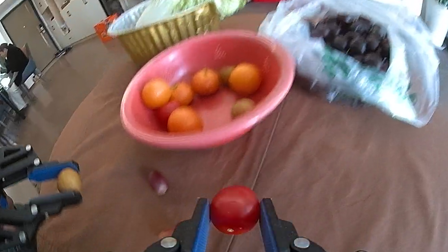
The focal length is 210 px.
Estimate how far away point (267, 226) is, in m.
0.091
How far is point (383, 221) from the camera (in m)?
0.141
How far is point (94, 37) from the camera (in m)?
2.723
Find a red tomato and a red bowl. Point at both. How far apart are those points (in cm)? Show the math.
Red tomato: at (234, 213), depth ≈ 11.0 cm
Red bowl: at (217, 49), depth ≈ 26.6 cm
Difference across the image ≈ 18.0 cm
Depth difference = 26.6 − 11.0 = 15.6 cm
Distance = √(difference across the image² + depth difference²) = √(18.0² + 15.6²) = 23.8 cm
